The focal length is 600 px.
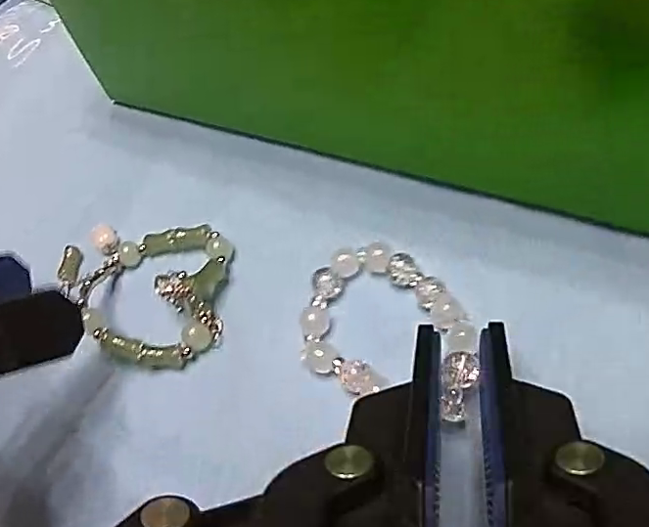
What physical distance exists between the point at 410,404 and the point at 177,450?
0.078 m

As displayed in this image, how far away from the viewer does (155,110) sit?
0.760ft

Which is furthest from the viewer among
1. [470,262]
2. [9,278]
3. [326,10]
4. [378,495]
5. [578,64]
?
[9,278]

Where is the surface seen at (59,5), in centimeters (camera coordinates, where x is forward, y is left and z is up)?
(20.1, 10.7, 9.3)

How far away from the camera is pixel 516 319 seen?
0.457 ft

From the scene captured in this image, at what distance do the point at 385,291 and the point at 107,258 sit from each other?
0.098 meters

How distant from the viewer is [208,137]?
213 millimetres

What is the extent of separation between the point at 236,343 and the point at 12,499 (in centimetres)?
9.0

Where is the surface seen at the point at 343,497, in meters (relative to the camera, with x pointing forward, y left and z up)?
(0.078, -0.001, -0.032)

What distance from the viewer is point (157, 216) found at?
198 millimetres

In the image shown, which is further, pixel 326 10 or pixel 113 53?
pixel 113 53

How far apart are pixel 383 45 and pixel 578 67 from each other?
0.149 ft

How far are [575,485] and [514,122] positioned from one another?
0.278 ft

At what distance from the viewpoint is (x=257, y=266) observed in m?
0.173

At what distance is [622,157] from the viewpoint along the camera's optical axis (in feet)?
0.391

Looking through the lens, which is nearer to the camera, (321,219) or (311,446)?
(311,446)

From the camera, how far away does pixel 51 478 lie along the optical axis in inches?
6.15

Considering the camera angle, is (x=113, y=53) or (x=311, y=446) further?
(x=113, y=53)

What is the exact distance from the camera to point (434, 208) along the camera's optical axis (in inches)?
6.46

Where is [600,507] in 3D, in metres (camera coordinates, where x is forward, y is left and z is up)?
(0.068, -0.034, -0.033)

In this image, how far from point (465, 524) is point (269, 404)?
0.056 m

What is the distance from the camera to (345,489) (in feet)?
0.259

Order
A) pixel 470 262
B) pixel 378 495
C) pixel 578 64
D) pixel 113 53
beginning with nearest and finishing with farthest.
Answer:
pixel 378 495
pixel 578 64
pixel 470 262
pixel 113 53
